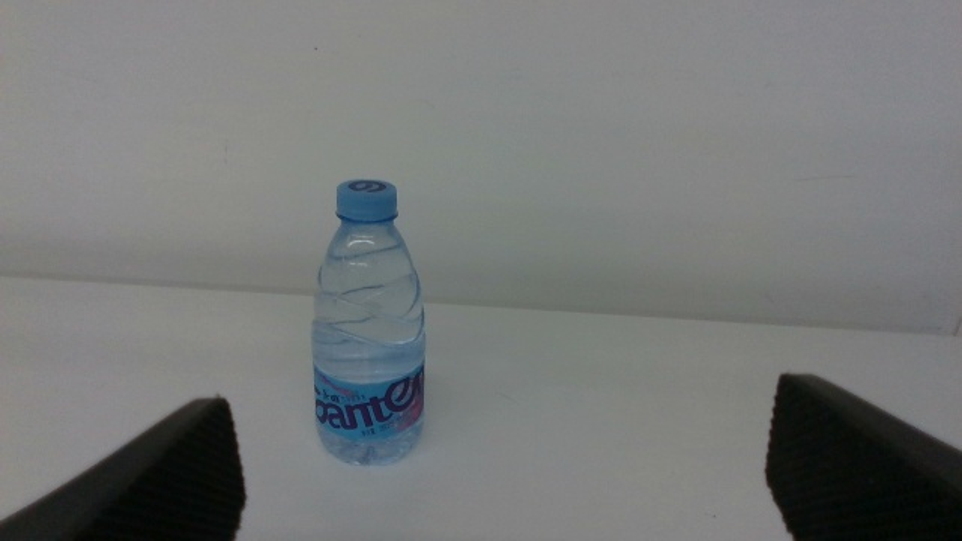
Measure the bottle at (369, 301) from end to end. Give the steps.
Physical size ≈ 16.4 cm
Edges: (369, 181), (369, 463)
Apparent size = 463 - 181 = 282 px
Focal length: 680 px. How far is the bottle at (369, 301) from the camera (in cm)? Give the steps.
Distance = focal length × physical size / apparent size = 680 × 16.4 / 282 = 39.5 cm
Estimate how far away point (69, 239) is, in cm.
64.5
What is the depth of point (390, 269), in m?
0.364
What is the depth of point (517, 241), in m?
0.637
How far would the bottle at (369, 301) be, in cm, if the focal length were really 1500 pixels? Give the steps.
Distance = focal length × physical size / apparent size = 1500 × 16.4 / 282 = 87.2 cm
